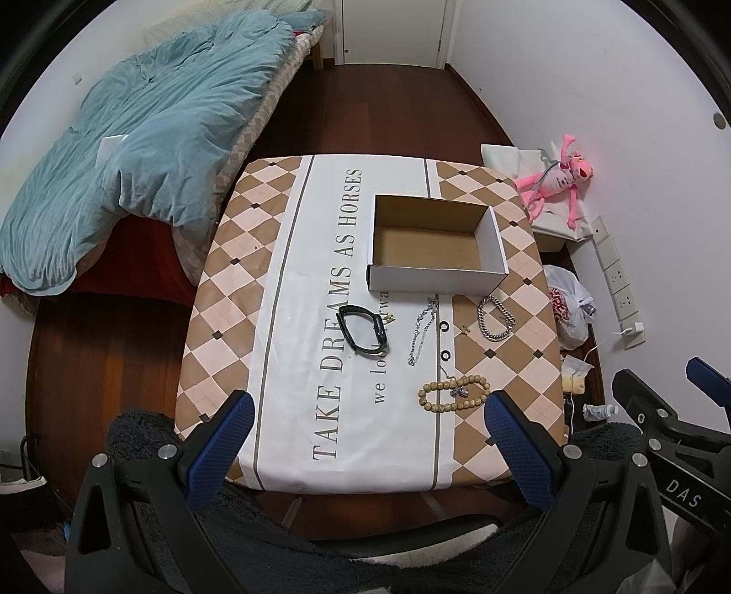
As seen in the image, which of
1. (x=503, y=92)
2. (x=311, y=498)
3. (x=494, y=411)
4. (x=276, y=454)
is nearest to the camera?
(x=494, y=411)

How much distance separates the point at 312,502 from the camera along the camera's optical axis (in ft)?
2.11

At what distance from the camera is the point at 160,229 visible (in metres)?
0.43

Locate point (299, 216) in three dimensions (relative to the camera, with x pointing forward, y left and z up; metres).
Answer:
(0.440, 0.112, 0.157)

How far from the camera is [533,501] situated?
6.2cm

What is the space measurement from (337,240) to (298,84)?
191.9 centimetres

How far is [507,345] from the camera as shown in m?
0.36

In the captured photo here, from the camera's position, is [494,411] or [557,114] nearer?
[494,411]

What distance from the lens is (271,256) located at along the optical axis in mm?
411

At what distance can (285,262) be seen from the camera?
40.6 centimetres

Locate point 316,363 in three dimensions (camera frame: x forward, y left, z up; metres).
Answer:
(0.351, 0.065, -0.068)

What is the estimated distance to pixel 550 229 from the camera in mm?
763

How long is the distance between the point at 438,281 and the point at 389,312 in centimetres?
7.9

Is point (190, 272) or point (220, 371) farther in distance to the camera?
point (190, 272)

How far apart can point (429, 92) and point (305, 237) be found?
71.79 inches

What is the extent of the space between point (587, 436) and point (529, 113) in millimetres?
1332

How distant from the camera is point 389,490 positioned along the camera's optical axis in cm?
30.0

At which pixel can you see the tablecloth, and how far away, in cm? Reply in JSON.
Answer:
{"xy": [293, 256], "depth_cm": 41.1}
